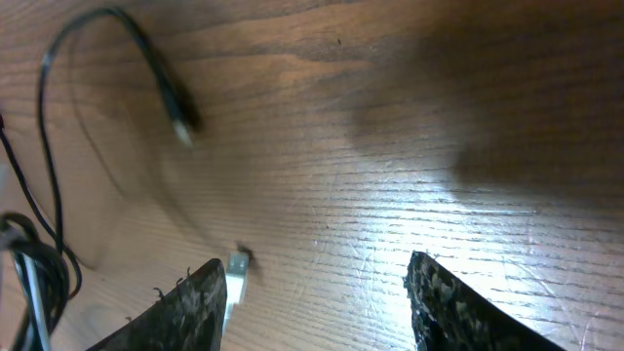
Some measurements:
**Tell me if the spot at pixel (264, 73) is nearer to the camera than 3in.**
no

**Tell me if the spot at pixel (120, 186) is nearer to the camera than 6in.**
no

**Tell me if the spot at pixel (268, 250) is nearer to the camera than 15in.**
yes

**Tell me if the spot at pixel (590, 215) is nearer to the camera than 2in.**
no

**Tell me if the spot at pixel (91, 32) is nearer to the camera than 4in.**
no

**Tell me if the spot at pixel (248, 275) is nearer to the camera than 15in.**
yes

